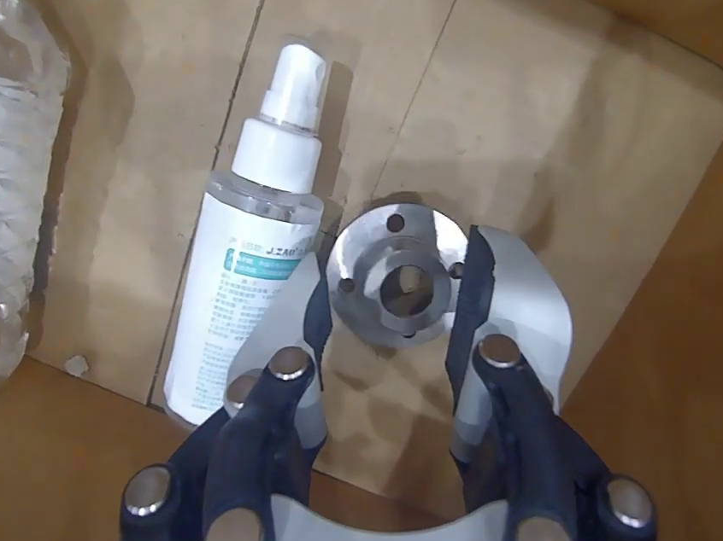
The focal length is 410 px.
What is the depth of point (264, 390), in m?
0.082
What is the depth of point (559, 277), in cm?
16.0
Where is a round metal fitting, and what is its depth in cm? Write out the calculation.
Location: (397, 261)
Opposite edges: (379, 345), (407, 203)
Apparent size = sqrt((407 - 379)^2 + (345 - 203)^2) = 145 px
Physical size ≈ 5.5 cm
Depth = focal length * physical size / apparent size = 410 * 5.5 / 145 = 15.6 cm
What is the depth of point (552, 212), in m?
0.154
